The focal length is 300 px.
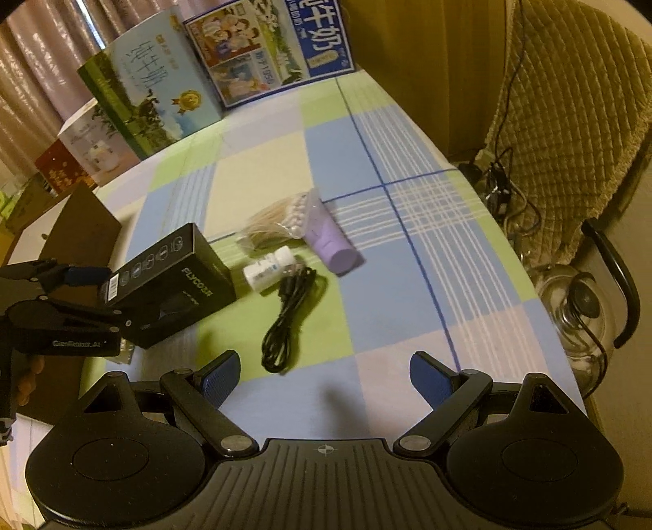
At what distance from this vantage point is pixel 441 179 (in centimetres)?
31.0

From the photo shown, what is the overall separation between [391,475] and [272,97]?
2.078 feet

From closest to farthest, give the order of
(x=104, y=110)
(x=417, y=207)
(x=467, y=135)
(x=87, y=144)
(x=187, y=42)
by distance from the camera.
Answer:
(x=417, y=207) < (x=187, y=42) < (x=104, y=110) < (x=87, y=144) < (x=467, y=135)

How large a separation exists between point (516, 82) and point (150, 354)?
2.916ft

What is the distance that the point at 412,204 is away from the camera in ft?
0.988

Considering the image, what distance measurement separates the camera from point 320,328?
0.840ft

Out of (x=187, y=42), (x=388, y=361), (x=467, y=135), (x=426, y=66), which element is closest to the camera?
(x=388, y=361)

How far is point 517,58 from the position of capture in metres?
0.461

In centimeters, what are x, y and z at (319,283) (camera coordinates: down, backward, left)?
(0.2, -27.9, 0.5)

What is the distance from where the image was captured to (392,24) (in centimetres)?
49.4

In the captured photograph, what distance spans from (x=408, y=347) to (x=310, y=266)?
4.81 inches

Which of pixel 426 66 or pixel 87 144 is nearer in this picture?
pixel 87 144

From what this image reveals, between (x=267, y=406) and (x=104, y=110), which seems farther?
(x=104, y=110)

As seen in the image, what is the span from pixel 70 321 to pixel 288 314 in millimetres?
173

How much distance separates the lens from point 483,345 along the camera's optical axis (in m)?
0.211

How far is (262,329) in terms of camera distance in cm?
26.9

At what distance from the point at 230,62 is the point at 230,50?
2.7 centimetres

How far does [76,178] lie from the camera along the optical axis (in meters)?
0.509

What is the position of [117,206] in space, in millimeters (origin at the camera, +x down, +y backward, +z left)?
(-144, -472, 397)

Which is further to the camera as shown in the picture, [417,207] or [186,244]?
[417,207]

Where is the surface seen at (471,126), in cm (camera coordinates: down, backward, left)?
(-47.5, -76.6, -44.7)

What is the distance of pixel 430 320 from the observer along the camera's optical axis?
234mm

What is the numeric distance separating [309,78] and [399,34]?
0.864 feet
